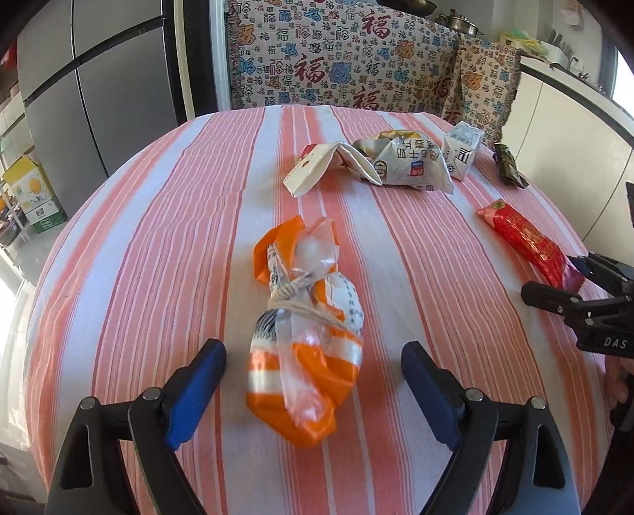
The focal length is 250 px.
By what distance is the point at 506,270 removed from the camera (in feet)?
0.525

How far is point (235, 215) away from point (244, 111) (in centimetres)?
27.2

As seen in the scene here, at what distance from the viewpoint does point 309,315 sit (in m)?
0.095

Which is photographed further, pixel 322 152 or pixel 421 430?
pixel 322 152

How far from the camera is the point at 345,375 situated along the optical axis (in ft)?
0.268

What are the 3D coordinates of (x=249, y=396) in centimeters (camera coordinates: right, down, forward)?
(-2.4, 4.9, 7.6)

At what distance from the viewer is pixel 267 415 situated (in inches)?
2.76

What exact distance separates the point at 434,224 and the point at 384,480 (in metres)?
0.177

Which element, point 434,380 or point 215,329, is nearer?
point 434,380

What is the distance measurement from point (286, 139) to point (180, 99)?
0.753 metres

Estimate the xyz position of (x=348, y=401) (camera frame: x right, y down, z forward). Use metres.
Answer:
(0.015, 0.065, 0.099)

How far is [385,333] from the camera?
123 millimetres

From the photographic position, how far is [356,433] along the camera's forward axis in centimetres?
8.9

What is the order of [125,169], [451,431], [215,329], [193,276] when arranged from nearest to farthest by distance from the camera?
[451,431], [215,329], [193,276], [125,169]

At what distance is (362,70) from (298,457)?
108.8 centimetres

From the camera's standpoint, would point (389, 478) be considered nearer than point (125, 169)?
Yes

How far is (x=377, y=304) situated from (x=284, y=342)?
6.7cm

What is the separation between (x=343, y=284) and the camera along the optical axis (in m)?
0.109

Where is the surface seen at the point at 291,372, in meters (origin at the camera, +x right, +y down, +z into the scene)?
(-0.008, 0.038, 0.077)

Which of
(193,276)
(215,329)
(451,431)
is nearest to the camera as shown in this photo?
(451,431)

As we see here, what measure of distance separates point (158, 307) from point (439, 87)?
1.262 meters

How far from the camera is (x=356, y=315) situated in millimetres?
102

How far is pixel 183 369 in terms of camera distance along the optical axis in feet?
0.264
